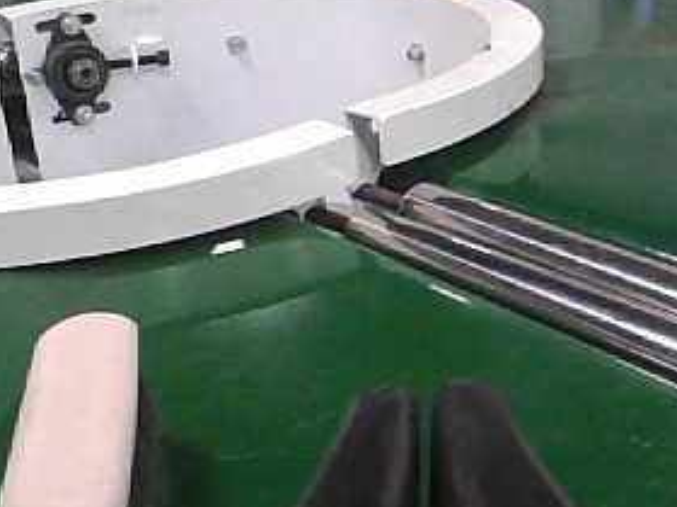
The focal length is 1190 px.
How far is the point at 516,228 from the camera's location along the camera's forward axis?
25.64 inches

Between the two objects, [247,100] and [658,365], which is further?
[247,100]

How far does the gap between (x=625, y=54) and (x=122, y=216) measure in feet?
1.640

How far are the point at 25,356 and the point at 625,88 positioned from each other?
50.3 cm

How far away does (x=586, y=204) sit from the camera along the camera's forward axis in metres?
0.674

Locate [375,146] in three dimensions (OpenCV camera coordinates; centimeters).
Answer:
(2.3, -6.5, 71.4)

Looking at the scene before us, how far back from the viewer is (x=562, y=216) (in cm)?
66.3

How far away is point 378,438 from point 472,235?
54.4 centimetres

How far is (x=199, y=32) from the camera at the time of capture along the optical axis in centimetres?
115.7

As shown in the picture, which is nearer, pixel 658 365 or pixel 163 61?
pixel 658 365

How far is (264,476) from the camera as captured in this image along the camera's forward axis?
0.454 m

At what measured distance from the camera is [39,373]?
43.2 cm

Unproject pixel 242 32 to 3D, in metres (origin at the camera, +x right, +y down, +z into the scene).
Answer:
(-0.092, -0.216, 1.156)

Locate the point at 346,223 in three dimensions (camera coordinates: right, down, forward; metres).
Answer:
(0.005, -0.017, 0.677)

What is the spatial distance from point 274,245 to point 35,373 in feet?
0.759

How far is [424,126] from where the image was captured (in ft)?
2.407

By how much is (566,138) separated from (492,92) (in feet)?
0.195

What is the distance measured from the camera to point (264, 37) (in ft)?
3.781

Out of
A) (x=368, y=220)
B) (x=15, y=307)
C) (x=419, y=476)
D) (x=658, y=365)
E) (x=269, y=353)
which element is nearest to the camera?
(x=419, y=476)

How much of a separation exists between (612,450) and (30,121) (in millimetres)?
811

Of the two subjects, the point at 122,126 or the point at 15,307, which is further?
the point at 122,126

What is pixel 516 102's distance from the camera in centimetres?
81.0

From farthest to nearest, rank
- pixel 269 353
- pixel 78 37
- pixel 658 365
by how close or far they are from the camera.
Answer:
pixel 78 37 > pixel 269 353 > pixel 658 365
